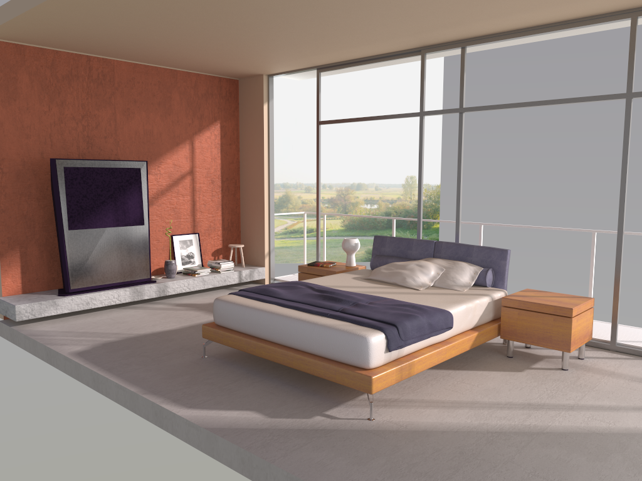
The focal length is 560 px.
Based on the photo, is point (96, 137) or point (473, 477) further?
point (96, 137)

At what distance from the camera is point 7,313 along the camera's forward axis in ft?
20.2

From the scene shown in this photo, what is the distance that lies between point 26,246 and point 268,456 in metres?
4.67

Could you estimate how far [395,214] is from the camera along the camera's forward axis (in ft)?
85.7

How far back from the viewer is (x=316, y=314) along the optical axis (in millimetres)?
4399

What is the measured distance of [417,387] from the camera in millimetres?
4382

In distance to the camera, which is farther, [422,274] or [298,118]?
[298,118]

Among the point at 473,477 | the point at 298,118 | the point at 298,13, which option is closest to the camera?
the point at 473,477

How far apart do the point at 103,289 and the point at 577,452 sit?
5.43 meters

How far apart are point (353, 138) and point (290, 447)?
22909 millimetres

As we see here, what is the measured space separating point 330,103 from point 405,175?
4812 mm

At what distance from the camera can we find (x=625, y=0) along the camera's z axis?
4756 millimetres

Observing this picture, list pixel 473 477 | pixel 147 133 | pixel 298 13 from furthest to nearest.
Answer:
pixel 147 133
pixel 298 13
pixel 473 477

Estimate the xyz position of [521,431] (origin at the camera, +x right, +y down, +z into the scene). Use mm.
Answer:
(1313, 1252, 3634)

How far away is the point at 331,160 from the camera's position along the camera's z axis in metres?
25.4

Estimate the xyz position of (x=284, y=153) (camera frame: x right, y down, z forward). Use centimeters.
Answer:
(-166, -392, 2513)

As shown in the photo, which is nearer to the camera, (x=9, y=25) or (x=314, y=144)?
(x=9, y=25)

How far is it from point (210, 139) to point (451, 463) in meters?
6.28

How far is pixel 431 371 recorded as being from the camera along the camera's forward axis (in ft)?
15.6

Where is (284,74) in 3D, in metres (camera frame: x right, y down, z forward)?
(-0.52, -2.41, 8.05)

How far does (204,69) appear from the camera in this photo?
25.7 feet

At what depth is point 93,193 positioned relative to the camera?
664cm

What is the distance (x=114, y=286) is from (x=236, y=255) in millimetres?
2154
